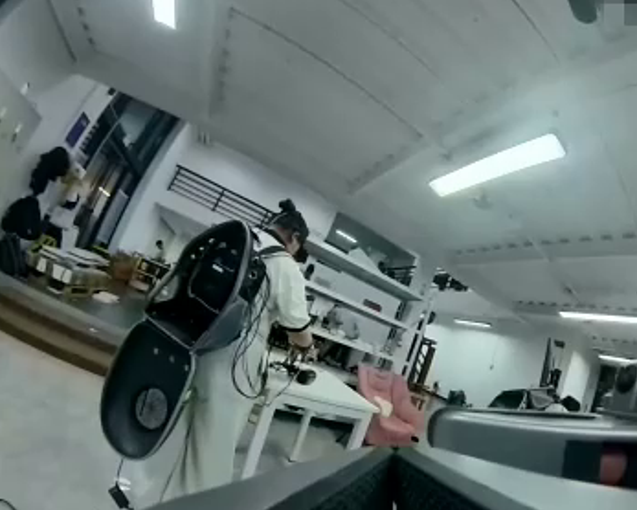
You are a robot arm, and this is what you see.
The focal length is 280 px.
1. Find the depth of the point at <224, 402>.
37.3 in or so.
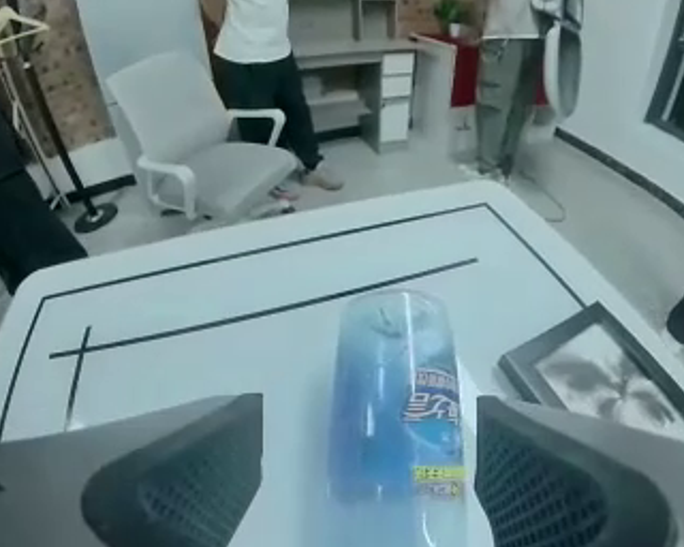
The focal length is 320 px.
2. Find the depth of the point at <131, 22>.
39.5 in or so.
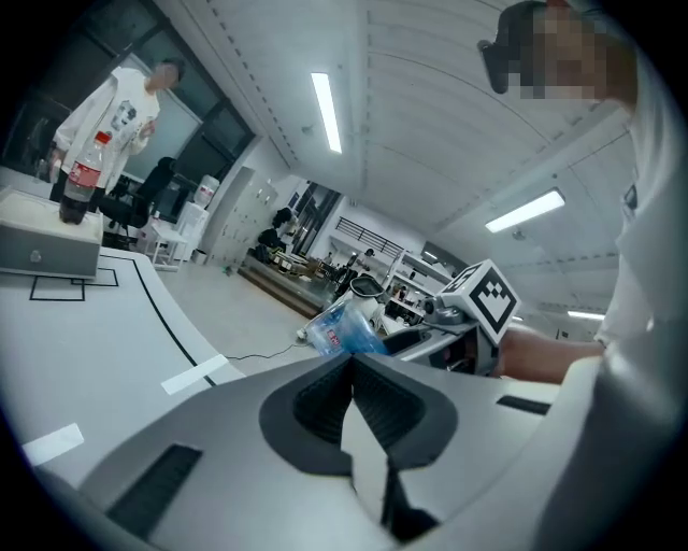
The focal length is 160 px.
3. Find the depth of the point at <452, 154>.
60.1 in or so.
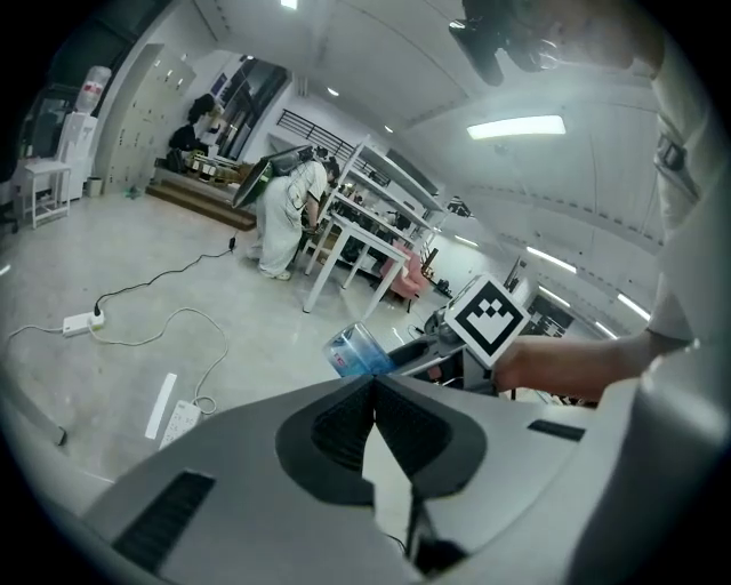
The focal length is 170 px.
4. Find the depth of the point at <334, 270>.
102.1 in or so.
